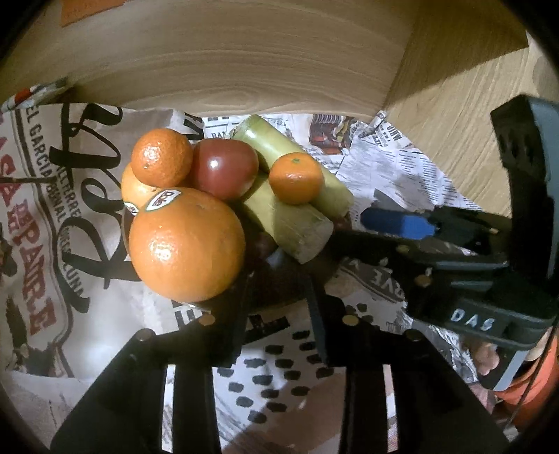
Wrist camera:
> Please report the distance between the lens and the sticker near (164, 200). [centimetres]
Around 9.3 centimeters
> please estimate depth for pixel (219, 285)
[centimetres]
Around 10.1 centimeters
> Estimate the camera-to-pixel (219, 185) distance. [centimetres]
Around 12.2 centimeters
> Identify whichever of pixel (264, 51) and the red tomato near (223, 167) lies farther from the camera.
Pixel (264, 51)
